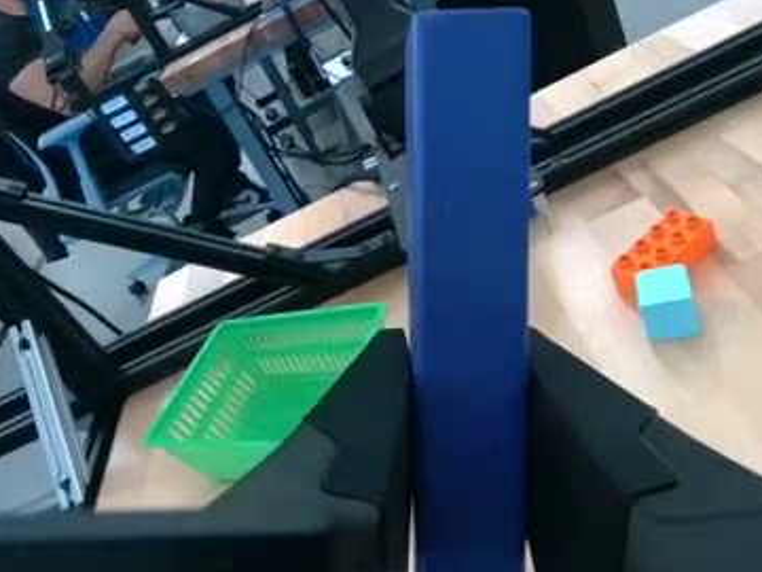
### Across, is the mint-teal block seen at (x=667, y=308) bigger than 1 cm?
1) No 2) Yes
2

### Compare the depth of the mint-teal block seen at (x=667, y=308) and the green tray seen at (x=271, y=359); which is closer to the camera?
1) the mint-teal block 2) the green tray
1

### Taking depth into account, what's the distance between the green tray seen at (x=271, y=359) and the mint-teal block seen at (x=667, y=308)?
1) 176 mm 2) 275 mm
2

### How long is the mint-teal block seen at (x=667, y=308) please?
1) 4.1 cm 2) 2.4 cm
1

